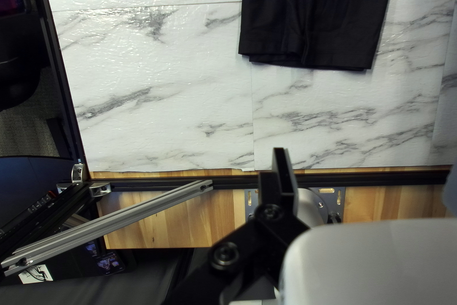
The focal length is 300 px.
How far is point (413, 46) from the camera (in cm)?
46.3
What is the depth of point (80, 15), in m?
0.461
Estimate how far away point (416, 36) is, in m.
0.458
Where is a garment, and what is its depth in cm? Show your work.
Position in the image: (318, 34)
Edges: (240, 35), (378, 35)
Size in pixels = 378 - 240 = 138 px
Real size ~ 20.8 cm
Depth = focal length * real size / size in pixels = 300 * 20.8 / 138 = 45.2 cm
